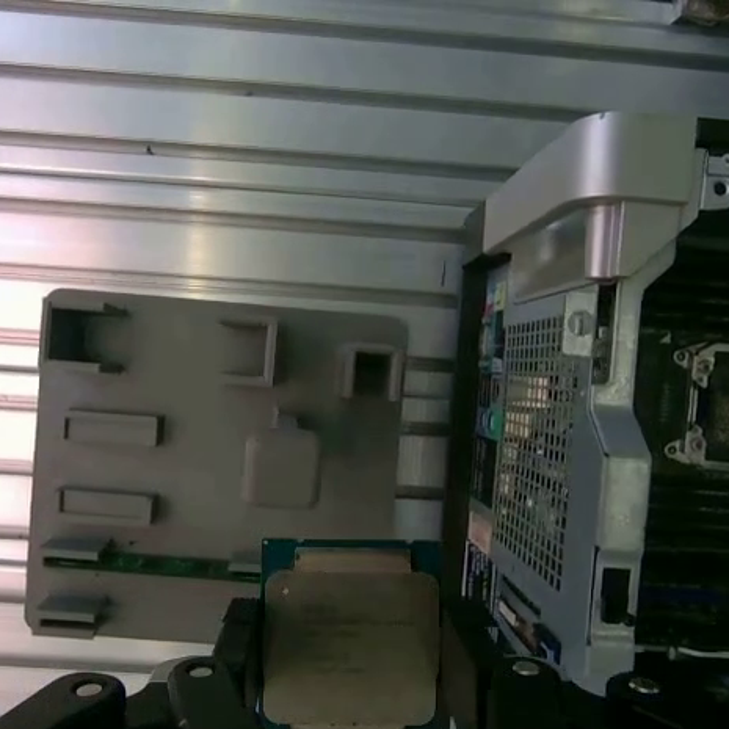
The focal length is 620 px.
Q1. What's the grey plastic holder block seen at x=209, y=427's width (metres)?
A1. 0.216 metres

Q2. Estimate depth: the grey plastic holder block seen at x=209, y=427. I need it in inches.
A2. 14.7 inches

